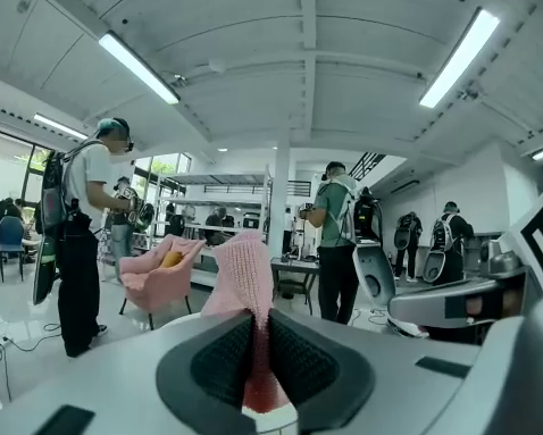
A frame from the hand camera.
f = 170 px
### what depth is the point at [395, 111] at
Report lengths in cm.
approximately 196.4 cm

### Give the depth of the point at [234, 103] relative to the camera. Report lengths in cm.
approximately 225.7 cm

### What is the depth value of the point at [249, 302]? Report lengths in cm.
approximately 9.5 cm

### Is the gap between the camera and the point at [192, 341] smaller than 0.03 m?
no

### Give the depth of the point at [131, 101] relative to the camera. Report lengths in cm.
approximately 195.1 cm

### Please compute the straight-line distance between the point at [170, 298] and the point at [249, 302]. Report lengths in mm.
approximately 1616 mm

